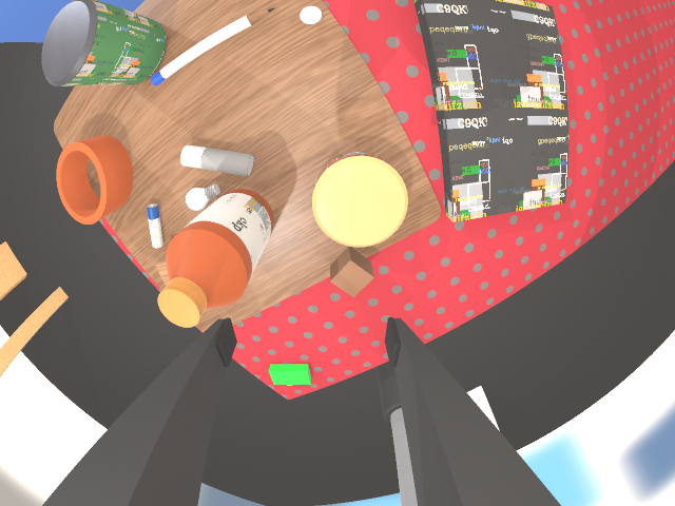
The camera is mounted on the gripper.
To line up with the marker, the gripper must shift left.
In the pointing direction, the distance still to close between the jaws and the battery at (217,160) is 153 mm.
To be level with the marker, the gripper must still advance 161 mm.
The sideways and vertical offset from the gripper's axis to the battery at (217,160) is 92 mm left and 58 mm up.
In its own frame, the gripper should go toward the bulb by 115 mm left and 24 mm up.
